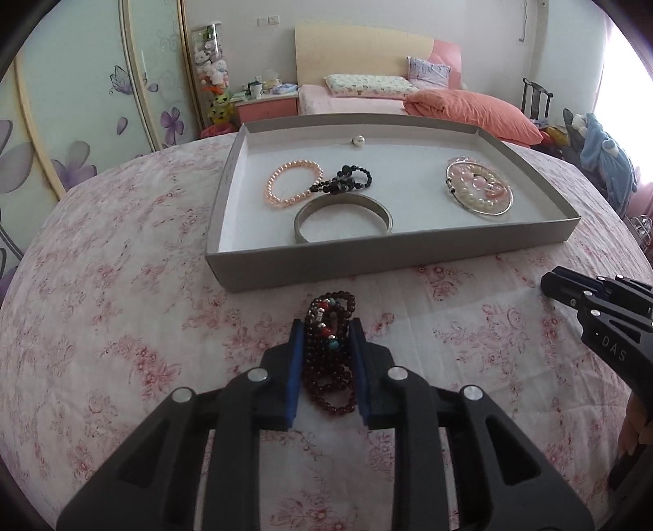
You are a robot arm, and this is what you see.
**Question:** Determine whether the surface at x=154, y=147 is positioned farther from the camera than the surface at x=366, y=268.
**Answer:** Yes.

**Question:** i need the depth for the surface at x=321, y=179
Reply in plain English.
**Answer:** The camera is 0.215 meters from the surface at x=321, y=179.

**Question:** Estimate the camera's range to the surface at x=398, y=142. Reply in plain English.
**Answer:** About 0.271 meters from the camera.

